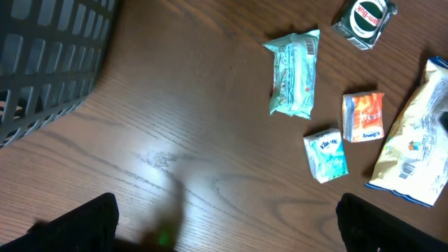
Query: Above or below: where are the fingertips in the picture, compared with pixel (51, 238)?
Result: above
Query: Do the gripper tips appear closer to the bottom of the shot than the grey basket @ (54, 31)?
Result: yes
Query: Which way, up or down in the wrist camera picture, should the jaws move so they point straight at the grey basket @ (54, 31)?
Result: up
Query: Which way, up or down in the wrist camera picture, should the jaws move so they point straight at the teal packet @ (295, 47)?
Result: up
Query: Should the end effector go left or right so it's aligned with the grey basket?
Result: left
